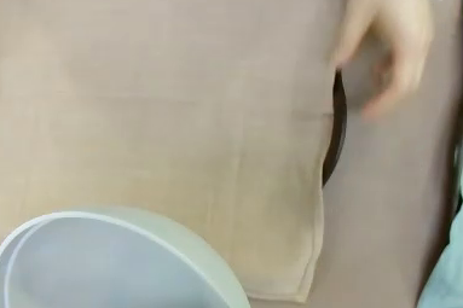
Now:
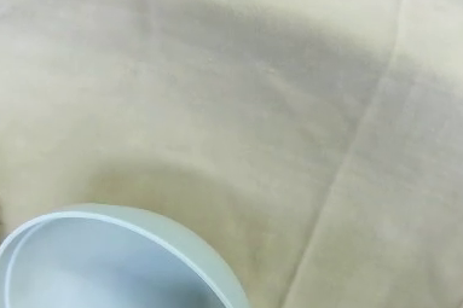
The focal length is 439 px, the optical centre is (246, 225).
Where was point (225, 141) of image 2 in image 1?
[201, 23]
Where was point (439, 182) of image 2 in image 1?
[295, 18]
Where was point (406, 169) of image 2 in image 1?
[280, 16]
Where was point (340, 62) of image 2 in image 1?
out of view
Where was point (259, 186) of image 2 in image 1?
[219, 38]
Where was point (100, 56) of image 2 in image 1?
out of view
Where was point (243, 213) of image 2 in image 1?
[214, 51]
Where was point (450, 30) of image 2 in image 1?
out of view
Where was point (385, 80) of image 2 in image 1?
out of view
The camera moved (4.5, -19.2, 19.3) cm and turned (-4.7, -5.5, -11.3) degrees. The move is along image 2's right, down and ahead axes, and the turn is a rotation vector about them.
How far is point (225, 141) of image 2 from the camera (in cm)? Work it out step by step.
Same point in image 1: (201, 23)
Lens distortion: too large to triangulate
Depth by eye ~ 18.2 cm
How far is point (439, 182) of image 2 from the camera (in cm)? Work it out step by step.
Same point in image 1: (295, 18)
Lens distortion: too large to triangulate
Depth by eye ~ 16.3 cm
